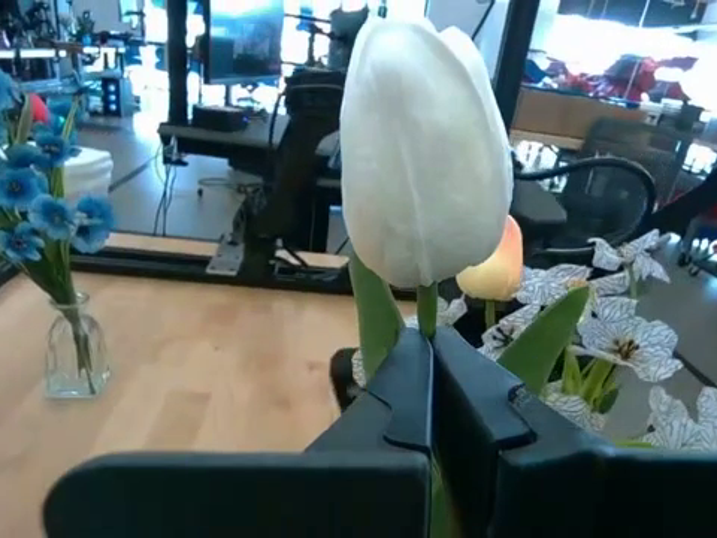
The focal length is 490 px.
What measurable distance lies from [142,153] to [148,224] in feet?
5.88

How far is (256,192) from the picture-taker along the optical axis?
2.635 feet

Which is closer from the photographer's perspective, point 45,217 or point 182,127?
point 45,217

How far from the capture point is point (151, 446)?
1.660ft

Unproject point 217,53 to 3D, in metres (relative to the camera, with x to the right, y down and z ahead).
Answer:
(-0.339, -0.519, 1.178)

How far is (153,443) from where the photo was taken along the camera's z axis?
20.01 inches

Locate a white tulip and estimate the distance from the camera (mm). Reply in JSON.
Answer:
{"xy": [420, 135], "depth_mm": 96}

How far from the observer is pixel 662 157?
249.5 centimetres

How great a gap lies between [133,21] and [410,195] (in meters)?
5.68

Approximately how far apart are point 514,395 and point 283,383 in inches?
22.89

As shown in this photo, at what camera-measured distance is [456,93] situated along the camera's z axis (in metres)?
0.10

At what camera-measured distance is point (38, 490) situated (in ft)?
1.45

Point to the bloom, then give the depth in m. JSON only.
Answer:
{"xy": [424, 165], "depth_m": 0.097}

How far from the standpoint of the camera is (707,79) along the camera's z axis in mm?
3727

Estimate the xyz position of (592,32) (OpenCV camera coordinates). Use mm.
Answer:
(2024, -2051, 4085)

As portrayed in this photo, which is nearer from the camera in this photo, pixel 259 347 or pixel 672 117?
pixel 259 347

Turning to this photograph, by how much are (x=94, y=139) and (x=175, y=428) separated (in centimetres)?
499.4

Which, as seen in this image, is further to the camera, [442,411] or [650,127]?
[650,127]

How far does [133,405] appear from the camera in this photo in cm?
55.5
